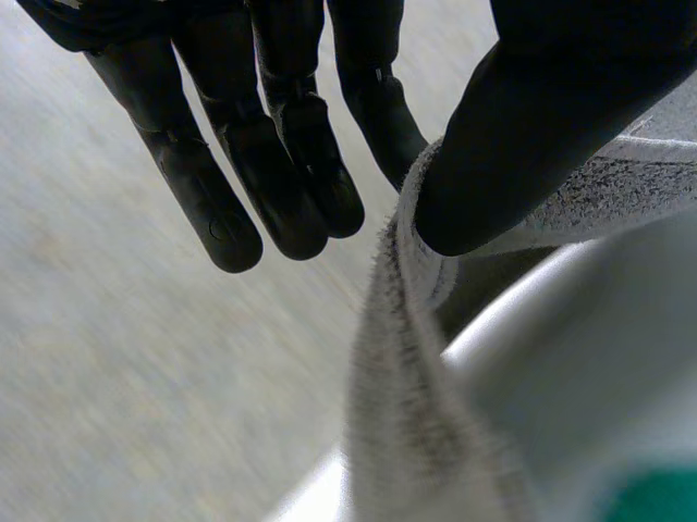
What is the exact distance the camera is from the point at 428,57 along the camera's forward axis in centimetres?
70.7

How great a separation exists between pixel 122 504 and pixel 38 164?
1.268 feet

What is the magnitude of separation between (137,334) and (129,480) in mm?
157

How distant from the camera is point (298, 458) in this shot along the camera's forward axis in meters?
0.53

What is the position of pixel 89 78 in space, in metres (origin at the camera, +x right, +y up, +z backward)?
(-0.314, 0.226, -0.513)

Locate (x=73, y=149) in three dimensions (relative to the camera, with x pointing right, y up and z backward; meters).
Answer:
(-0.321, 0.134, -0.493)

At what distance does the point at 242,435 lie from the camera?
50.7cm

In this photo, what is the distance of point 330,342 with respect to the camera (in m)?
0.56

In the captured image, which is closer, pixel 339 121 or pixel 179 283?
pixel 179 283

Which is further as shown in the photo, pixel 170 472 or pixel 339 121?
pixel 339 121

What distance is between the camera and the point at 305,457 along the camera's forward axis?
0.53 m

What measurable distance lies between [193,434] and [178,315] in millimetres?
138

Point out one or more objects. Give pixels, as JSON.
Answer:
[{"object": "grey towel", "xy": [403, 359]}]

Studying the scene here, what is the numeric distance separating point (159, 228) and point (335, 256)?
0.23m

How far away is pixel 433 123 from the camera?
68.6 cm

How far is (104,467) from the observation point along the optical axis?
0.45 metres

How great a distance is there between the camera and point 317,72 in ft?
2.06
